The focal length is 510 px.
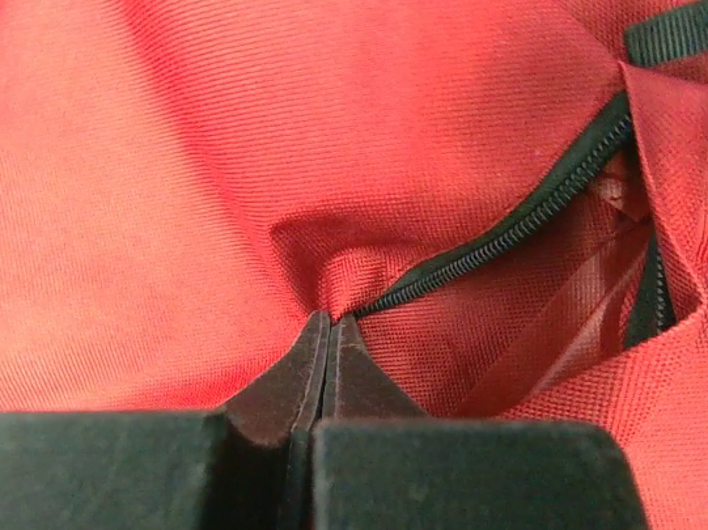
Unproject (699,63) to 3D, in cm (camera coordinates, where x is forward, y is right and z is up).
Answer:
(11.1, 7.6, 4.5)

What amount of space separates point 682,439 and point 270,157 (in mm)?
115

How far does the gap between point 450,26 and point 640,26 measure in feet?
0.135

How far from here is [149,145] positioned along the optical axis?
138mm

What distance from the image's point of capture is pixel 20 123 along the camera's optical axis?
14.4 centimetres

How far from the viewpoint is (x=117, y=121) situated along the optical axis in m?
0.138

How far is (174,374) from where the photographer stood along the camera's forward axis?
0.491 ft

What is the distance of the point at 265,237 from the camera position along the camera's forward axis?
0.440 ft

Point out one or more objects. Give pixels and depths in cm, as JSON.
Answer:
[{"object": "black zipper", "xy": [509, 238], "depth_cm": 11.8}]

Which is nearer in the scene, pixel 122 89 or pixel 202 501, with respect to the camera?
pixel 202 501

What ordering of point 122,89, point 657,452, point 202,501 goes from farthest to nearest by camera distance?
point 122,89 > point 657,452 > point 202,501

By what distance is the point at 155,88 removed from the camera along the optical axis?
133 mm

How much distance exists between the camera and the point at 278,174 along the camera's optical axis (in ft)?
0.414

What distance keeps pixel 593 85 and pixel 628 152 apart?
0.017 metres

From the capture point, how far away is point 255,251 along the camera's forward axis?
138 mm

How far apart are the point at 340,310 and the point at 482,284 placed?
0.120 feet

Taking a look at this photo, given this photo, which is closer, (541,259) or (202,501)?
(202,501)

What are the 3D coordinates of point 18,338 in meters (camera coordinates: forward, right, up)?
(0.154, -0.101, -0.022)
